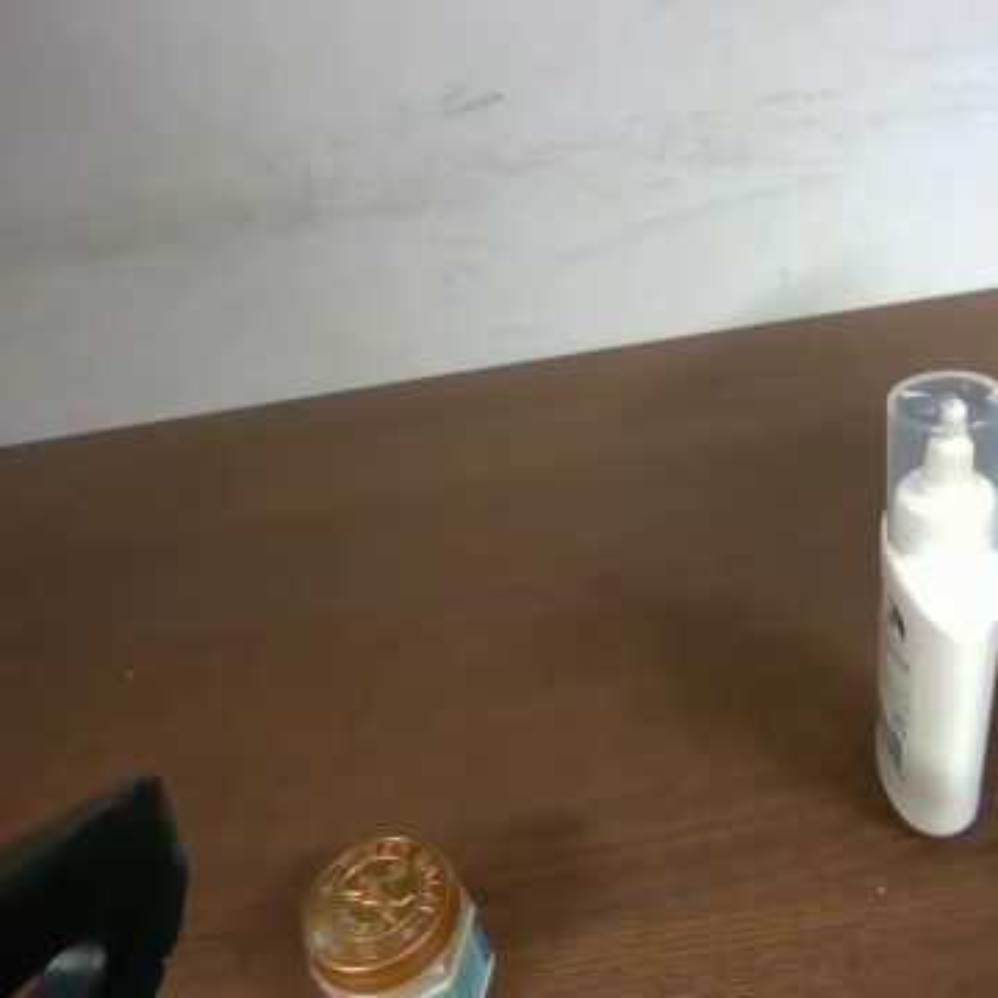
**The jar is the target. Which way does the bottle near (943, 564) have to move in the image to reach it, right or left?**
Left.

**The bottle remains still. In the picture, must the jar travel down or up to get to it?**
Up.

